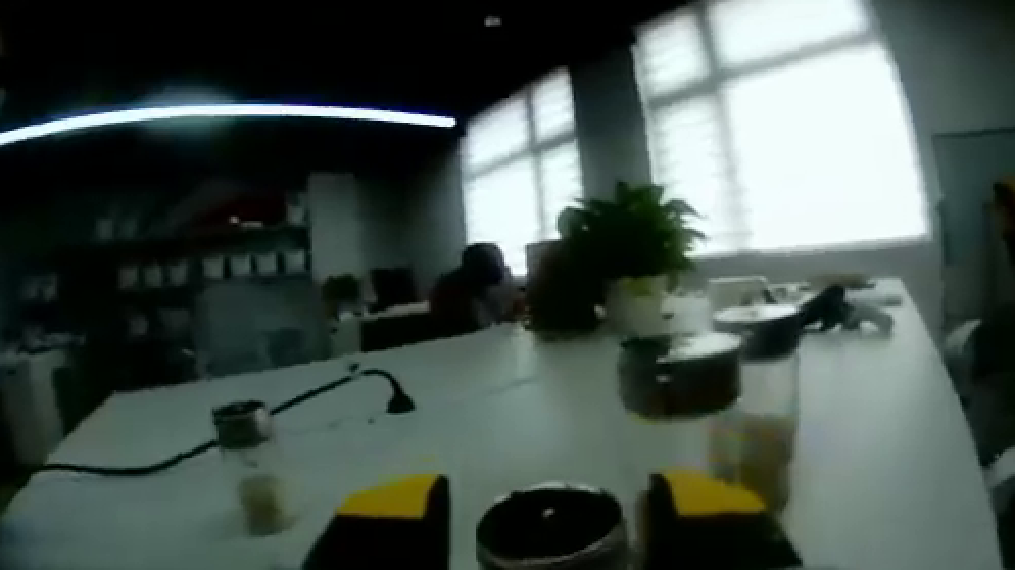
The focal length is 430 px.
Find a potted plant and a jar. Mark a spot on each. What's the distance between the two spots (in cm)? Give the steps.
Potted plant: at (634, 238), depth ≈ 100.8 cm
Jar: at (244, 425), depth ≈ 21.8 cm
Difference across the image ≈ 45.2 cm
Depth difference = 100.8 - 21.8 = 79.0 cm
Distance = √(difference across the image² + depth difference²) = √(45.2² + 79.0²) = 91.0 cm
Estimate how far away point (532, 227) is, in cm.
389.6
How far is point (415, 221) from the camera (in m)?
5.650
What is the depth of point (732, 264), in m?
2.472
